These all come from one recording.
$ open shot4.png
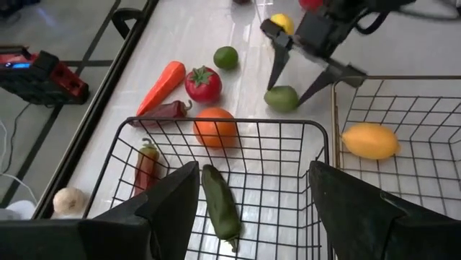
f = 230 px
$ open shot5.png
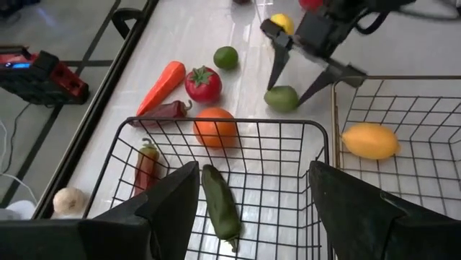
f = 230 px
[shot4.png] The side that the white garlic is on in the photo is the left.
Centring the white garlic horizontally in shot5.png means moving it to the right.
